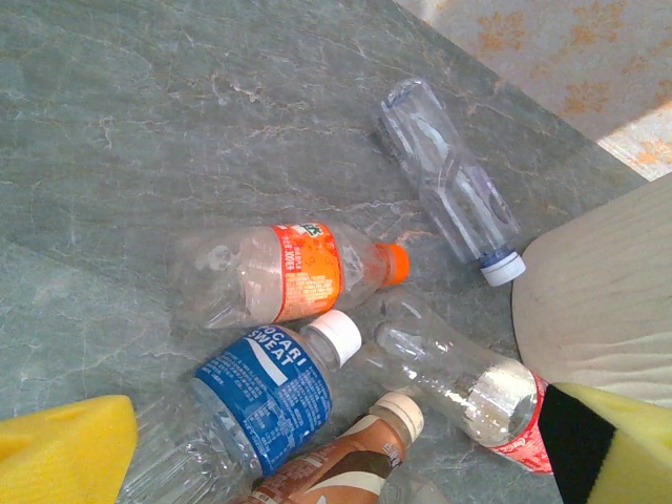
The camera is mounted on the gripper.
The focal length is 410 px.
Question: Is the blue-labelled bottle at (223,431) to the right of the fingers?
Answer: No

Question: The red label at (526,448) left or right of gripper?
Answer: right

Question: The brown bottle at (349,469) is the destination. Which way should the orange-capped bottle at (246,277) be pushed: left or right?
Answer: right

Question: With the orange-capped bottle at (246,277) as the reference, is the blue-labelled bottle at (223,431) down or up on screen?
Answer: down

Question: The red label is the goal; which way does the blue-labelled bottle at (223,431) move relative to the camera: farther or closer?
Answer: farther

Question: Up or down: where is the brown bottle at (349,469) in the image relative to the orange-capped bottle at (246,277)?
Answer: down

